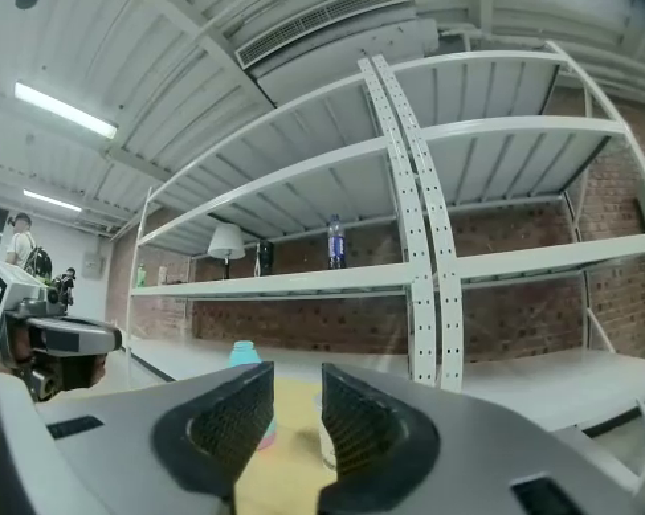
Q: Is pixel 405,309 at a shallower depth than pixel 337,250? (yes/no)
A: no
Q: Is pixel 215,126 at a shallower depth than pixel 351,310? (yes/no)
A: no
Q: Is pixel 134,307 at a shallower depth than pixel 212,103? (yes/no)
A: no
